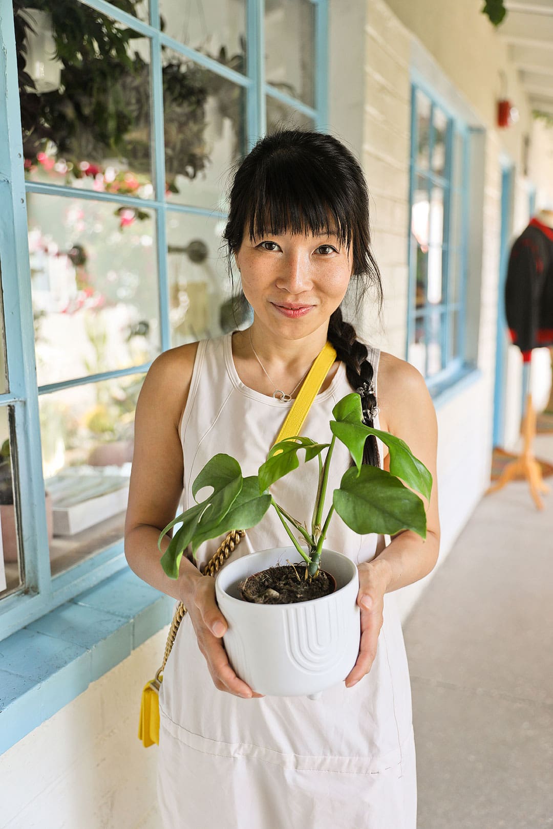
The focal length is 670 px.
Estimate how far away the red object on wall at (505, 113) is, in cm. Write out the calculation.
Endpoints: (504, 98), (503, 128)
True size: about 21.0 cm
Size in pixels = sqrt((504 - 503)^2 + (128 - 98)^2) = 30 px
Distance from the camera = focal length * true size / size in pixels = 670 * 21.0 / 30 = 469.0 cm
